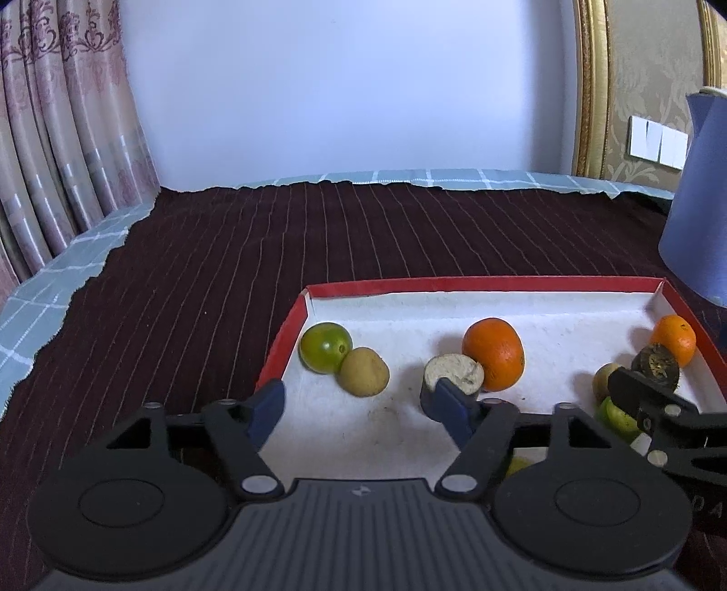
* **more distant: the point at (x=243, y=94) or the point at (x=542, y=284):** point at (x=243, y=94)
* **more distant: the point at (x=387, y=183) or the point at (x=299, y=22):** point at (x=299, y=22)
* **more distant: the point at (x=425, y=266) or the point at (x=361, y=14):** point at (x=361, y=14)
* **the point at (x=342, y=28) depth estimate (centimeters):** 58.6
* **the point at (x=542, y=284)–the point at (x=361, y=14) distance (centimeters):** 71.9
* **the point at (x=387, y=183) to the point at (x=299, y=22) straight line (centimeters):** 52.7
